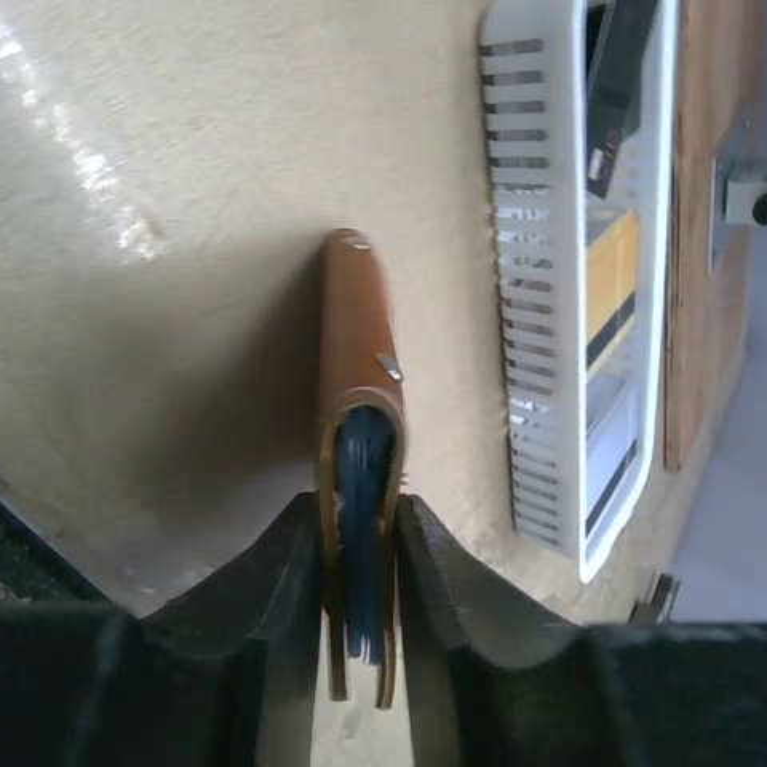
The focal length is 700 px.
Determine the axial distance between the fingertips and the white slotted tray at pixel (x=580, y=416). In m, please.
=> 0.108 m
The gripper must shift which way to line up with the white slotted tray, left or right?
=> Right
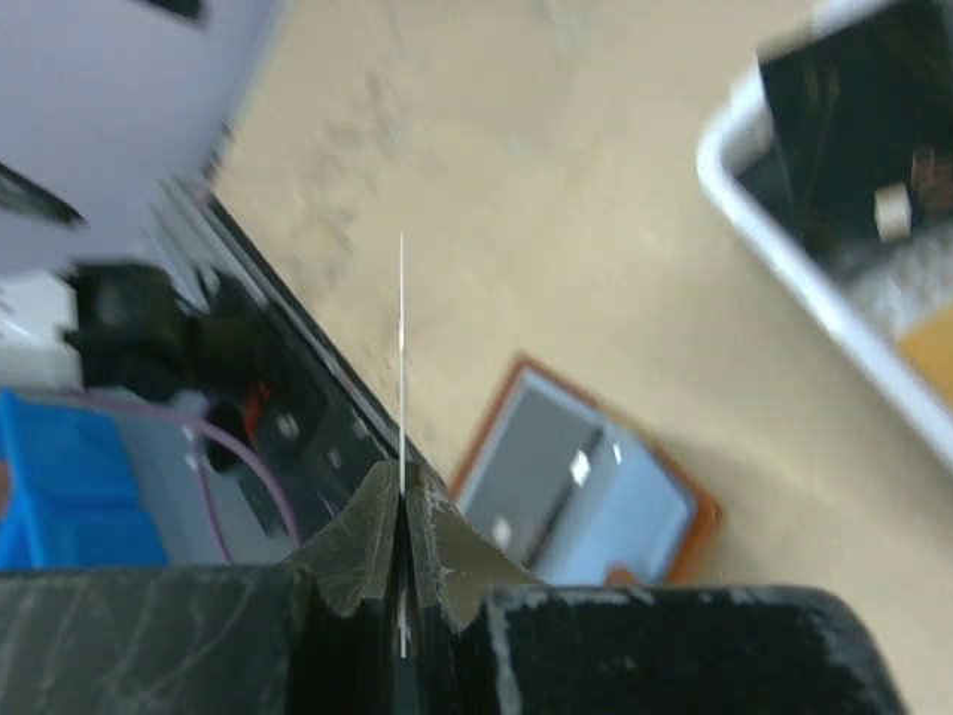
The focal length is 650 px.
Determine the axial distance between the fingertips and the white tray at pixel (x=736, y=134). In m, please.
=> 0.156 m
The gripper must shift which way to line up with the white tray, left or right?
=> Right
